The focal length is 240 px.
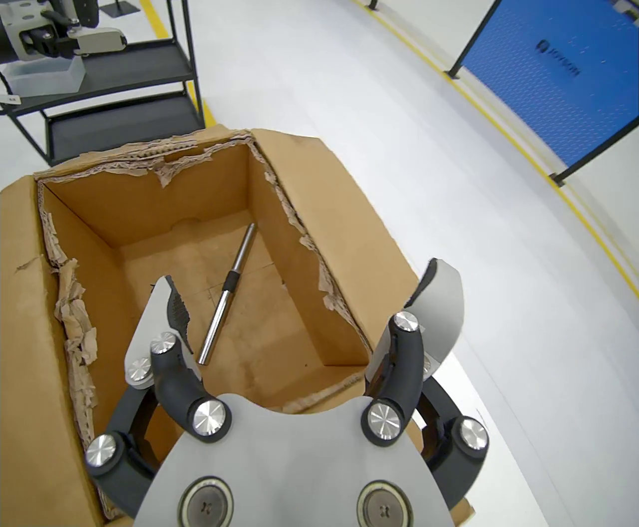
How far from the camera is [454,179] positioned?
1.636 m

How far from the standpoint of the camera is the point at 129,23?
1.721 meters

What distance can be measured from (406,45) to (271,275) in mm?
3335

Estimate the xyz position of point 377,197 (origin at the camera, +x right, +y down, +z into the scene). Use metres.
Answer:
(0.436, -0.365, 1.434)

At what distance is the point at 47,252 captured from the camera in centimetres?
20.2

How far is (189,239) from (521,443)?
5.443ft

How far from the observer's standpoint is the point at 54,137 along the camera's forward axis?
3.644 feet

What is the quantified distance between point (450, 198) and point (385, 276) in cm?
162.7

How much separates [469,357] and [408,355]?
1.399 meters

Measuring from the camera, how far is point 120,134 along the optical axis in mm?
1196

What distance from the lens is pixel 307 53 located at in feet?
6.443

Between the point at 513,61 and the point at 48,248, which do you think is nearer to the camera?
the point at 48,248

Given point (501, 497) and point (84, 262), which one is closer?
point (84, 262)

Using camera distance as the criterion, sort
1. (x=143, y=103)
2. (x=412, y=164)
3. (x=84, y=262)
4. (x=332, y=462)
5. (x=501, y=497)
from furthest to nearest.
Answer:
(x=412, y=164) → (x=143, y=103) → (x=501, y=497) → (x=84, y=262) → (x=332, y=462)

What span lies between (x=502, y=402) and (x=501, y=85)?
104.91 inches

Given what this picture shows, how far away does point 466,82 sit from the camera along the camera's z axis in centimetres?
227.2

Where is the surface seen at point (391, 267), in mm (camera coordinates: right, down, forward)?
(95, 11, 261)

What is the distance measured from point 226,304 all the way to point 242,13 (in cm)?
297.4

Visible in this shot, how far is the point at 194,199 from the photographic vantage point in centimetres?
33.8

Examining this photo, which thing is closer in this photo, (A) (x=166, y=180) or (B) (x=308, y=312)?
(A) (x=166, y=180)

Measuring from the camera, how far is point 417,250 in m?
1.329

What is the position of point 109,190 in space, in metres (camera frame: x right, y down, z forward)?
(-0.216, -0.075, 0.262)

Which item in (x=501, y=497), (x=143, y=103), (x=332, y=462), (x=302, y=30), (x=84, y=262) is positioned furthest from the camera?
(x=302, y=30)
